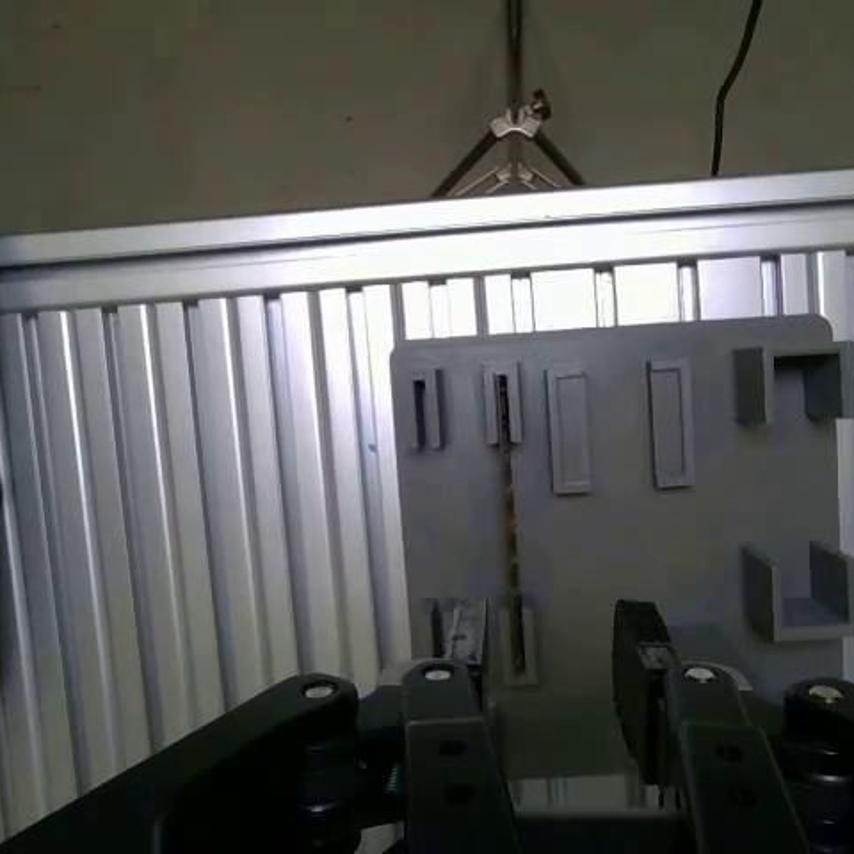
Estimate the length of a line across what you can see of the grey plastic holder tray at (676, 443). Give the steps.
Actual span: about 20.5 cm
Opposite edges: (406, 564), (837, 535)
Span in pixels = sqrt((837 - 406)^2 + (564 - 535)^2) = 432 px
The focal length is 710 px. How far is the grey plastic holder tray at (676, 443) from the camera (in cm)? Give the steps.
Depth = focal length * actual span / span in pixels = 710 * 20.5 / 432 = 33.7 cm
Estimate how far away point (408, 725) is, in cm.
9.8
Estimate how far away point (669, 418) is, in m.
0.323
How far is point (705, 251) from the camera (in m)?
0.331
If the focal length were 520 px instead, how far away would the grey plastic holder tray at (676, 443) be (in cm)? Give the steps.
Depth = focal length * actual span / span in pixels = 520 * 20.5 / 432 = 24.7 cm
